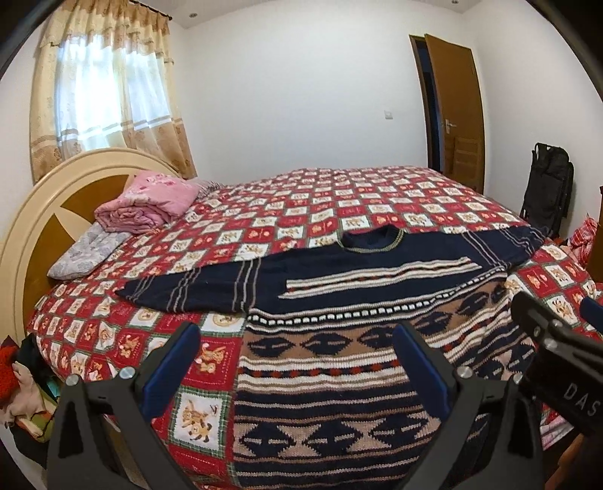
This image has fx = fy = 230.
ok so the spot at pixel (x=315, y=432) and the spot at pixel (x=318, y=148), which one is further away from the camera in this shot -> the spot at pixel (x=318, y=148)
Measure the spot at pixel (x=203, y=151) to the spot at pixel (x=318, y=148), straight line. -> 1.17 m
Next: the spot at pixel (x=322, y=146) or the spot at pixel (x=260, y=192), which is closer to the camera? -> the spot at pixel (x=260, y=192)
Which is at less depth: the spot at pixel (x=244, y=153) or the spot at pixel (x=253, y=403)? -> the spot at pixel (x=253, y=403)
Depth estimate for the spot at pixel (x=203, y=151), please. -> 2.03 m
